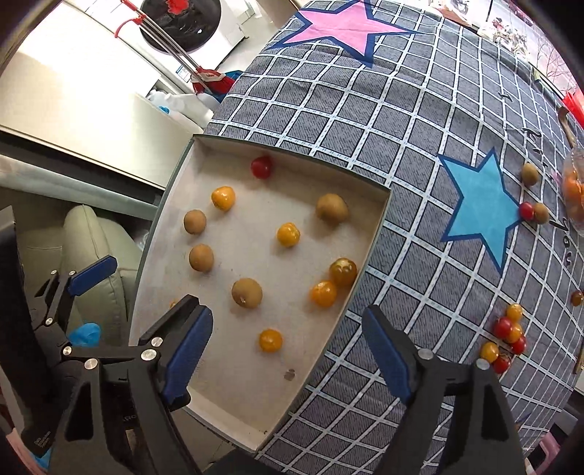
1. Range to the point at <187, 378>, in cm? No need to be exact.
about 7 cm
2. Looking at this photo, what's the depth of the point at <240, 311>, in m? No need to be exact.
about 0.21 m
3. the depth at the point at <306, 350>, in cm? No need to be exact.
about 19 cm
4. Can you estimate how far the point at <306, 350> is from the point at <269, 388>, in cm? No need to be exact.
about 6 cm
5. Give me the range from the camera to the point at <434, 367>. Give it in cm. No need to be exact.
about 6 cm
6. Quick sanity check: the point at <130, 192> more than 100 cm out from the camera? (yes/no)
no
